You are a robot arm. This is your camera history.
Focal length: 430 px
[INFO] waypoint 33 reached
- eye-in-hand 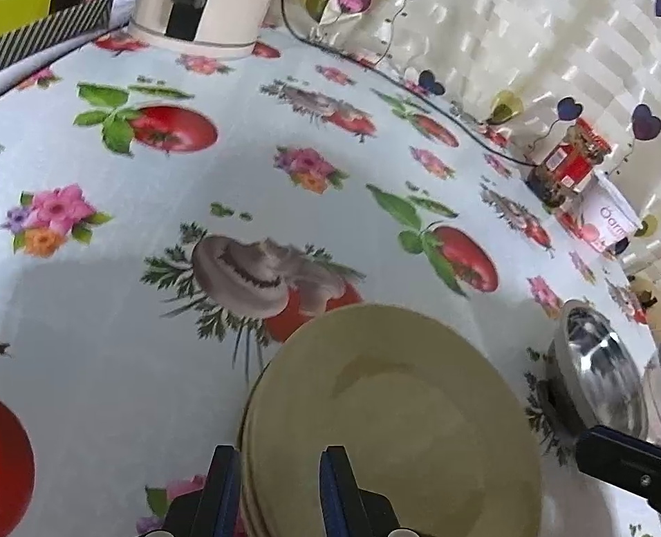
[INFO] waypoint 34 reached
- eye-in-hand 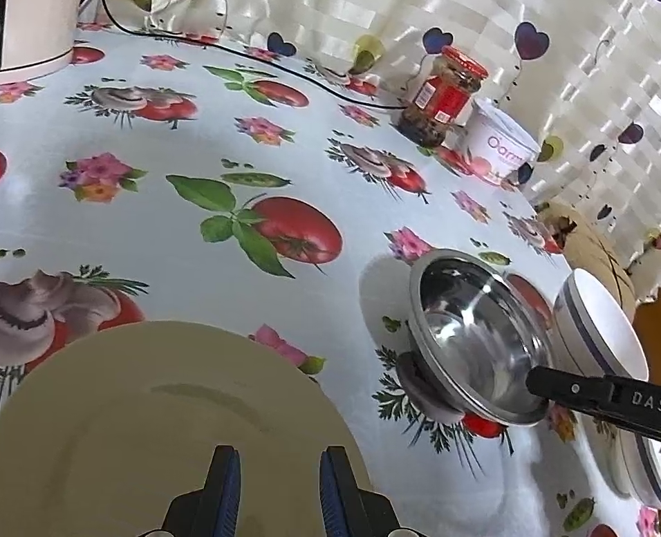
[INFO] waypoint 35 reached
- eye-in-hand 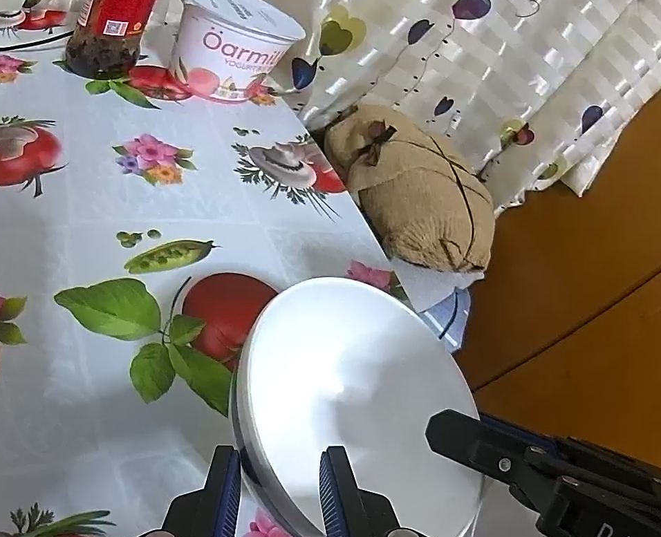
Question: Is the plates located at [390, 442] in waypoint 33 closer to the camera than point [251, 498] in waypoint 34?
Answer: no

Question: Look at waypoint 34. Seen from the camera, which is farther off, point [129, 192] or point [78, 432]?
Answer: point [129, 192]

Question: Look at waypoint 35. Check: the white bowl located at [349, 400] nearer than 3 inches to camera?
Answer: no

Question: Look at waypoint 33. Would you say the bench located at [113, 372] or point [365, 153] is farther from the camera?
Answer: point [365, 153]

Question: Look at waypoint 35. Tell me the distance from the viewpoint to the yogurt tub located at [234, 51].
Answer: about 13 inches

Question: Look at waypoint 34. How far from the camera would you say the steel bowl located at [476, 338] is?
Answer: about 11 inches

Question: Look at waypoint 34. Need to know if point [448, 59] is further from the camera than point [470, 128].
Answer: no

